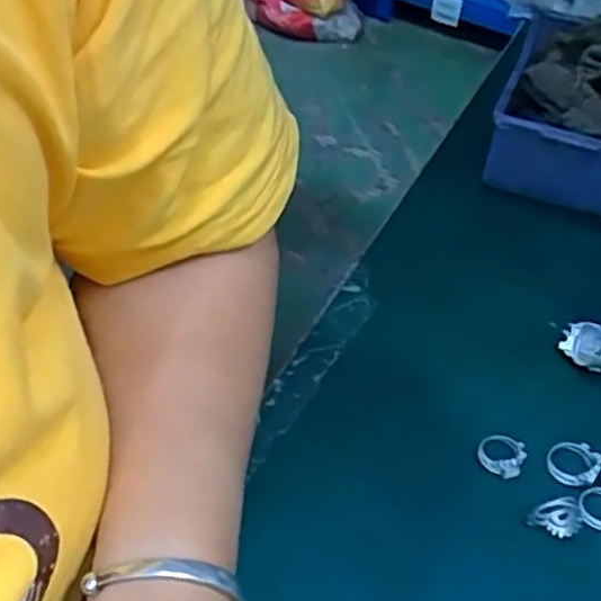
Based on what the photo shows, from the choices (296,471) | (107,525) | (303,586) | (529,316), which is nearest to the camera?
(107,525)

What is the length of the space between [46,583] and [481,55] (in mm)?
1974

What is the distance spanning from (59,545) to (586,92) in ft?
1.344

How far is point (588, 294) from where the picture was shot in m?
0.414

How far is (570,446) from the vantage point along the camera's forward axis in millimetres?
341

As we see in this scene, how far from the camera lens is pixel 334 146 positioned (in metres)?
1.755

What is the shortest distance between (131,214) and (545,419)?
0.226m

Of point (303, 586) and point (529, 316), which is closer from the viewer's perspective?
point (303, 586)

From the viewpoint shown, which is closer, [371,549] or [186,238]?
[186,238]

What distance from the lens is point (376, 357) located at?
0.383 m

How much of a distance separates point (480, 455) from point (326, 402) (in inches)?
3.05

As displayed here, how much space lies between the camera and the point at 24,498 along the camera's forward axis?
19.0 cm

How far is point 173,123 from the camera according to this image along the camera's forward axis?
0.208m

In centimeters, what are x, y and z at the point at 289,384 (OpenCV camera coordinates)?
(-0.5, 4.2, 36.7)

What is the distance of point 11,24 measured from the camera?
0.162m

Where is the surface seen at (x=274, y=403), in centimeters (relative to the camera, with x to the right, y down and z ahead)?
(-1.3, 5.1, 35.9)

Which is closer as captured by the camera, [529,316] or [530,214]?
[529,316]

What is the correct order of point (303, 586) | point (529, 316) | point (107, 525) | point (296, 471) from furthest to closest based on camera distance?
1. point (529, 316)
2. point (296, 471)
3. point (303, 586)
4. point (107, 525)

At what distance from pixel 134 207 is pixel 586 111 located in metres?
0.332

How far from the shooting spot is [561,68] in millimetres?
491

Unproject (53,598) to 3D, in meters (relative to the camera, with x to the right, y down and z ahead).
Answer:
(-0.072, 0.087, 0.211)

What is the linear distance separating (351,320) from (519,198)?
154mm

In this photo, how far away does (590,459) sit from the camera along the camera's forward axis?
0.334 metres
